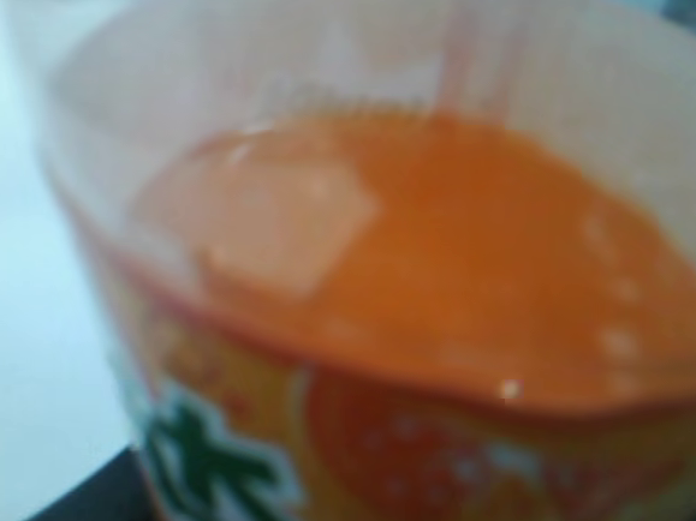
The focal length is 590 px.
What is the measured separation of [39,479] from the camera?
178 mm

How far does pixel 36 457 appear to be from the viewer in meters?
0.184

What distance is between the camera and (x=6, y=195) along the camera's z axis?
284mm

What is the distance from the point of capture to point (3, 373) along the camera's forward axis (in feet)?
0.676

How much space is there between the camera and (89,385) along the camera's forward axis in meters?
0.205

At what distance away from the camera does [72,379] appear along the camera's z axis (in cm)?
20.6

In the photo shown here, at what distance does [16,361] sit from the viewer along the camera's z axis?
0.210 m

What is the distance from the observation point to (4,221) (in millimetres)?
268

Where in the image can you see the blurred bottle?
(447, 288)
